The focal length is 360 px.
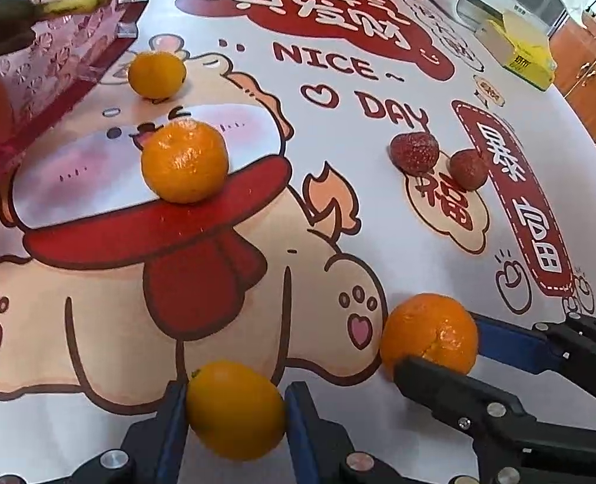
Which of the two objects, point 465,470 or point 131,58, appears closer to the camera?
point 465,470

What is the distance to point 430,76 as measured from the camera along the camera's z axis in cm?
34.0

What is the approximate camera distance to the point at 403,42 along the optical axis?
370 mm

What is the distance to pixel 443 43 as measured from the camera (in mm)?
426

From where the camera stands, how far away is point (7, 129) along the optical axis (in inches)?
4.75

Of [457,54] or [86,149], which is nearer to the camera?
[86,149]

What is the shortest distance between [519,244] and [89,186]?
0.296 meters

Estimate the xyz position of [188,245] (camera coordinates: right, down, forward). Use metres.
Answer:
(-0.050, 0.001, 0.162)

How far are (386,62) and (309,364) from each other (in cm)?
29.9

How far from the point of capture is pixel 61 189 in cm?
15.6

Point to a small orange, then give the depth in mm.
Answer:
(237, 410), 99 mm

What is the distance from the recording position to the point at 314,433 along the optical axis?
86mm

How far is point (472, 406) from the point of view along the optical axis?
105mm

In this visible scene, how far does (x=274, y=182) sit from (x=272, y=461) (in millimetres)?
139

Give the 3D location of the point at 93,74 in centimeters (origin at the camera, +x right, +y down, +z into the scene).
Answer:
(-7.0, -6.6, 10.9)

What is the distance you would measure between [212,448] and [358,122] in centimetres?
22.4

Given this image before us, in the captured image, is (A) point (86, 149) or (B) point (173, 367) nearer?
(B) point (173, 367)

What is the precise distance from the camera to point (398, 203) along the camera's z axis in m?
0.219
